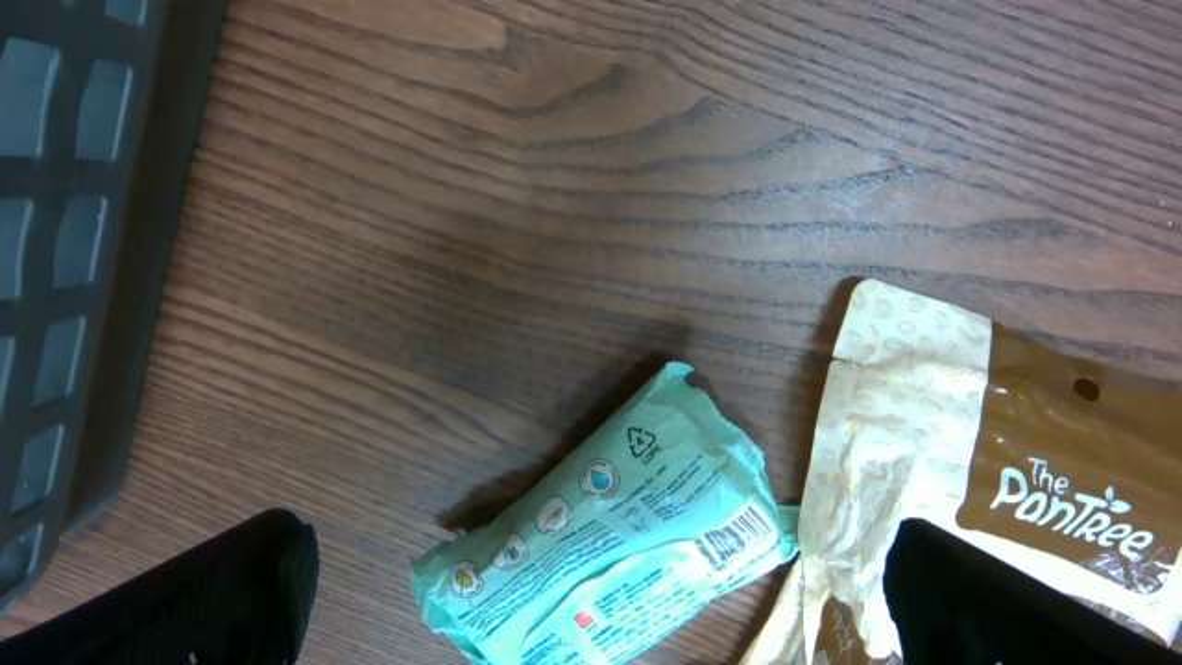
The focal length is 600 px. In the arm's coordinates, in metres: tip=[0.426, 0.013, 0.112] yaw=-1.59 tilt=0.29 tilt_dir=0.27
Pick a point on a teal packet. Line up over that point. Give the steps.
Teal packet: at (651, 525)
Spot straight below the gripper: (620, 370)
Offset right in the image ~ 0.012 m
Offset up in the image ~ -0.046 m
Image right, in the arm's axes = (cos(yaw), sin(yaw)) = (cos(-1.59), sin(-1.59)) = (-0.019, -1.000)
Image up, in the arm's axes = (-sin(yaw), cos(yaw)) = (1.000, -0.019)
Move = offset right * image right + offset up * image up = 0.012 * (-0.019, -1.000) + (-0.046) * (1.000, -0.019) = (-0.046, -0.011) m
New position = tip + move = (0.426, 0.013) + (-0.046, -0.011) = (0.380, 0.002) m
Distance to move = sqrt((-0.046)**2 + (-0.011)**2) = 0.047 m
Lined up before moving (within 0.02 m)? 0.047 >= 0.02, so no
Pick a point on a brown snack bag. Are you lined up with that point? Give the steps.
Brown snack bag: at (990, 436)
Spot straight below the gripper: (620, 370)
Offset right in the image ~ 0.110 m
Offset up in the image ~ -0.009 m
Image right, in the arm's axes = (cos(yaw), sin(yaw)) = (cos(-1.59), sin(-1.59)) = (-0.019, -1.000)
Image up, in the arm's axes = (-sin(yaw), cos(yaw)) = (1.000, -0.019)
Move = offset right * image right + offset up * image up = 0.110 * (-0.019, -1.000) + (-0.009) * (1.000, -0.019) = (-0.011, -0.110) m
New position = tip + move = (0.426, 0.013) + (-0.011, -0.110) = (0.415, -0.097) m
Distance to move = sqrt((-0.011)**2 + (-0.110)**2) = 0.111 m
Lined up (within 0.02 m)? 0.111 >= 0.02, so no
